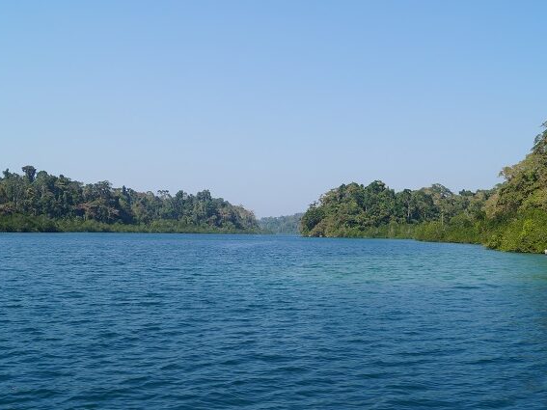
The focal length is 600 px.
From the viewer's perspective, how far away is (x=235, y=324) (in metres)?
22.2

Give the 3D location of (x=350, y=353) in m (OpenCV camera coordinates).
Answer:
(2.26, 4.34, 17.59)

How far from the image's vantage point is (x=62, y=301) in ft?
91.9

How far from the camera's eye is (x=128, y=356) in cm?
1724

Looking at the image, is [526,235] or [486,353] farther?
[526,235]

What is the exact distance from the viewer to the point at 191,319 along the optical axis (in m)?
23.2

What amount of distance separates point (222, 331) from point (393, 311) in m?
8.04

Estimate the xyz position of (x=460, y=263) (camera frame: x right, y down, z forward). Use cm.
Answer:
(1669, 525, 5336)

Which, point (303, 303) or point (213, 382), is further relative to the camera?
point (303, 303)

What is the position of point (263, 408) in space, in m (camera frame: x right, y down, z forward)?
(-0.20, 4.28, 12.69)

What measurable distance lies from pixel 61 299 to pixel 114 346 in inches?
446

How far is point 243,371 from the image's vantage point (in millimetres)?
15604

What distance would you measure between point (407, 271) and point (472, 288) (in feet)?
40.8

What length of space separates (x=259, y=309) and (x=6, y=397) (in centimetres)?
1353

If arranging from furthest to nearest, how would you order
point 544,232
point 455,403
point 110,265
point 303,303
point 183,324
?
1. point 544,232
2. point 110,265
3. point 303,303
4. point 183,324
5. point 455,403

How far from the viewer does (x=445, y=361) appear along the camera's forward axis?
16.7m

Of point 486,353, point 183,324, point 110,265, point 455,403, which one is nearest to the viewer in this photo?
point 455,403

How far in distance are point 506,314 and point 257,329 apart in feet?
34.3

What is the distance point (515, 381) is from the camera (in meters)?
14.7

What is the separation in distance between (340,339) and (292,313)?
5.36m

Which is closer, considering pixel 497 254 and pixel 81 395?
pixel 81 395

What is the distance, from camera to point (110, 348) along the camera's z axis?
1825cm

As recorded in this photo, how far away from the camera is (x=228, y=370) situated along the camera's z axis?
618 inches
